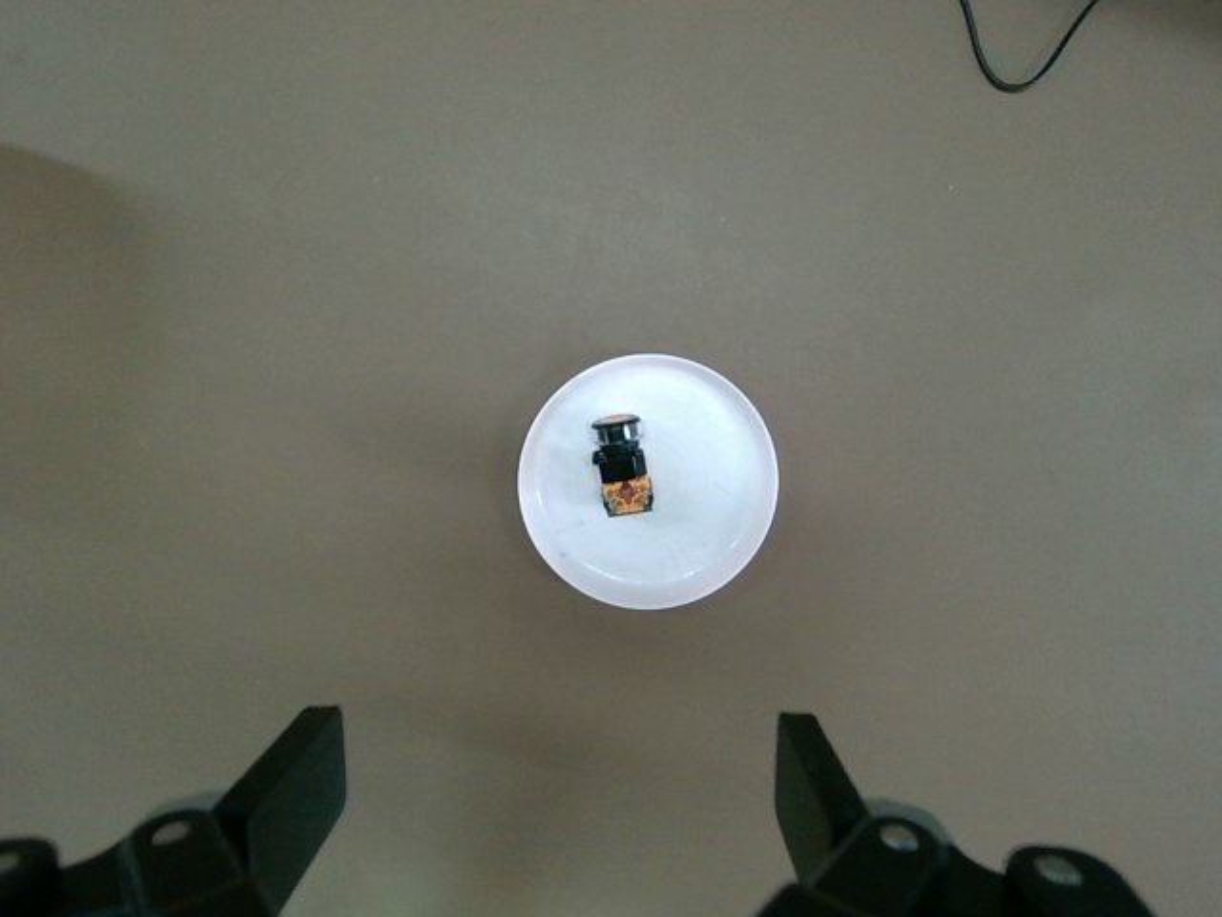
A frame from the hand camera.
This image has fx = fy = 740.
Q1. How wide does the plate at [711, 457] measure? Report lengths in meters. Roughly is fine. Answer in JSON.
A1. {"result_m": 0.19}

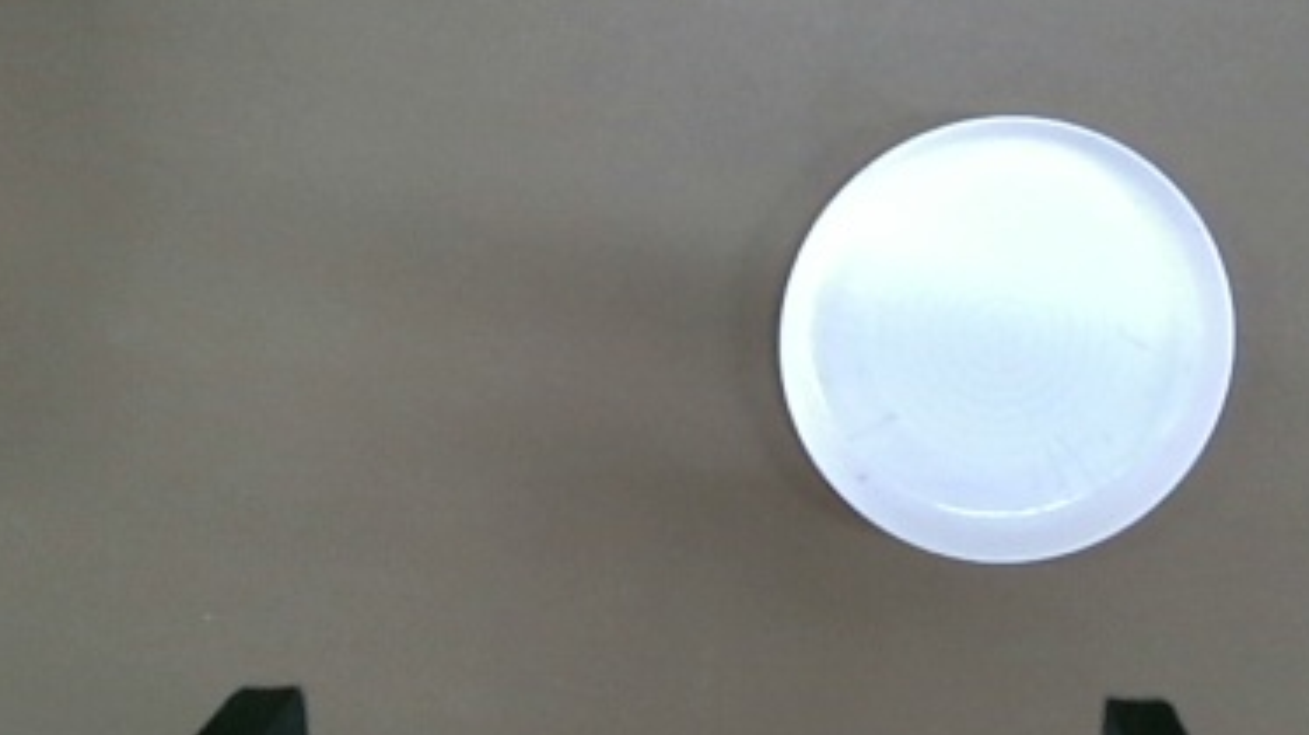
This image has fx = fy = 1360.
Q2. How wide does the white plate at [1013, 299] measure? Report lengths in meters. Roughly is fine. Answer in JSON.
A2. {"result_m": 0.18}

